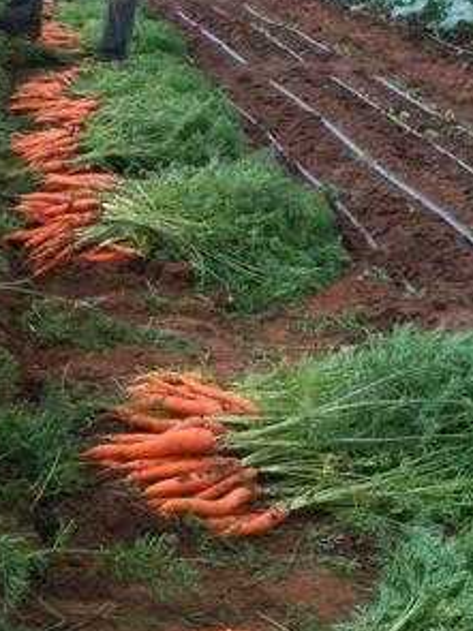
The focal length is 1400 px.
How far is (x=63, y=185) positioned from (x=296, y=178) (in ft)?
5.56

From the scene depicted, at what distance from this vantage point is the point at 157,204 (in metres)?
6.47

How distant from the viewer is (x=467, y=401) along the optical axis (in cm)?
434

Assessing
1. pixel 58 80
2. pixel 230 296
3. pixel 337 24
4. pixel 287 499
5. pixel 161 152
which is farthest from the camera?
pixel 337 24

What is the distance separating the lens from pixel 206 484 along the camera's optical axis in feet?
13.6

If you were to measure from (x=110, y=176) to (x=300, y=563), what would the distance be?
135 inches

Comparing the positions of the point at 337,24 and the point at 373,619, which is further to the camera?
the point at 337,24

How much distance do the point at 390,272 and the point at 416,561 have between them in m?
2.97

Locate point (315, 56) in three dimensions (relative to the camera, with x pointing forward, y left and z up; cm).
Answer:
(1200, -68, 222)

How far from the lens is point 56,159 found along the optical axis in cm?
735

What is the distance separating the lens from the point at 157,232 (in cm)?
632

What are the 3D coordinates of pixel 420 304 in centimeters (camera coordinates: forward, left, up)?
(594, -78, 5)

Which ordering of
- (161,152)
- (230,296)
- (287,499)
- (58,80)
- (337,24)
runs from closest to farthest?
(287,499) → (230,296) → (161,152) → (58,80) → (337,24)

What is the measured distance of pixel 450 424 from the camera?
4.38m

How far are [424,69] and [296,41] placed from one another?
1515 millimetres

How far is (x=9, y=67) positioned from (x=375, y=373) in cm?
616

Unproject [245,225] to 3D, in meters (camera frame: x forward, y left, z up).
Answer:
(6.47, -0.04, 0.42)

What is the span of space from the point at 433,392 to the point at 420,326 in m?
1.24

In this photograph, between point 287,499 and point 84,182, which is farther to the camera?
point 84,182

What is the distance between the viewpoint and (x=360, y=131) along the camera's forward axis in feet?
29.7

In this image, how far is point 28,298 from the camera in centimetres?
579

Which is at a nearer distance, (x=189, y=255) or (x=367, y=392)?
(x=367, y=392)

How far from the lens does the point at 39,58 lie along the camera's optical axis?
9.93 metres
